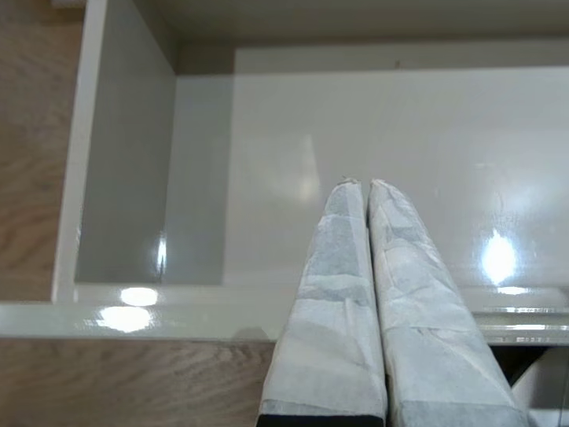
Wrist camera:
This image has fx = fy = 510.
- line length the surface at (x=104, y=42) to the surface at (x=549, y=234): 0.394 metres
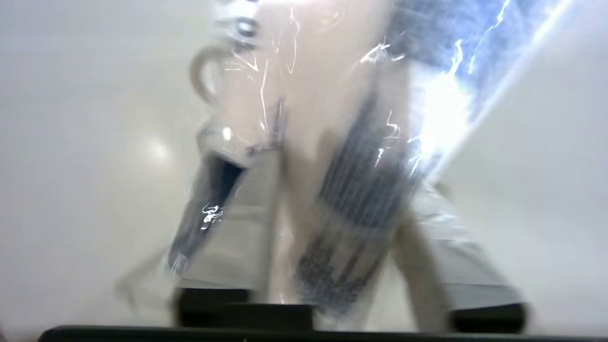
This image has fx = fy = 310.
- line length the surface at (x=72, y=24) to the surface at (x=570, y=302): 0.294 metres
